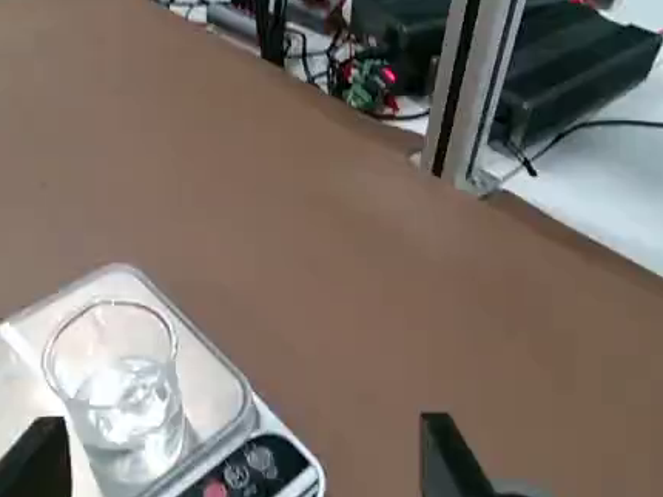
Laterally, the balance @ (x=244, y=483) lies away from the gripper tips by twelve millimetres to the left.
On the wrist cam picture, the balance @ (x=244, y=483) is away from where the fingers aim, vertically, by one hundred three millimetres down.
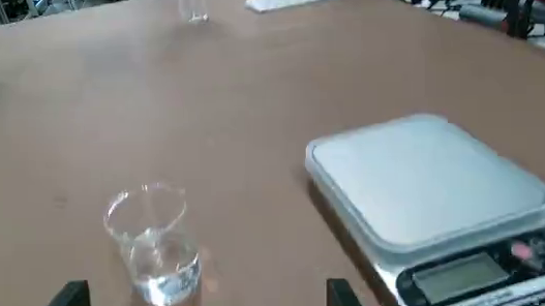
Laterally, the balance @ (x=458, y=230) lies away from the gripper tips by one hundred sixty millimetres to the right.
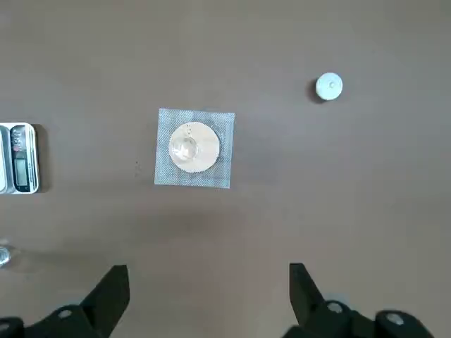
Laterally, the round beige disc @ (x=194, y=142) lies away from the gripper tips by forty-four millimetres to the left.
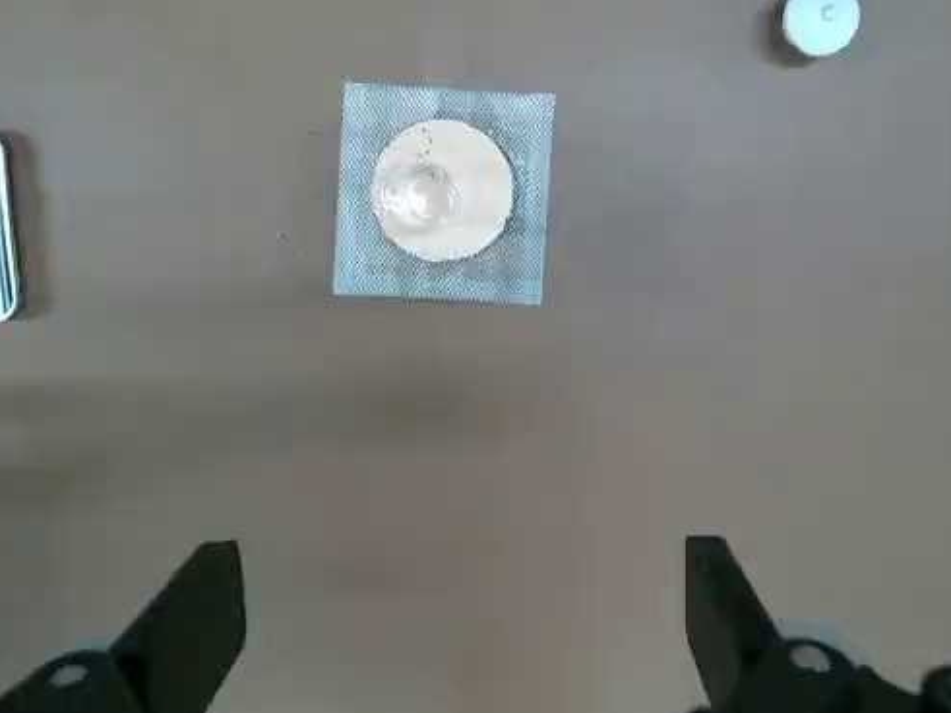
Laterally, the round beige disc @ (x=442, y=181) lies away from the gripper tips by thirty-three millimetres to the left.
